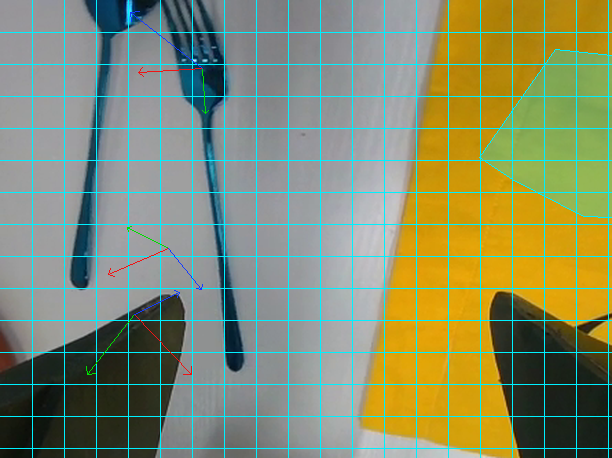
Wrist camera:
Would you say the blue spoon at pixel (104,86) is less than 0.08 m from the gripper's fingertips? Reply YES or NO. NO.
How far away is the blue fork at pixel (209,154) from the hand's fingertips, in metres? 0.149 m.
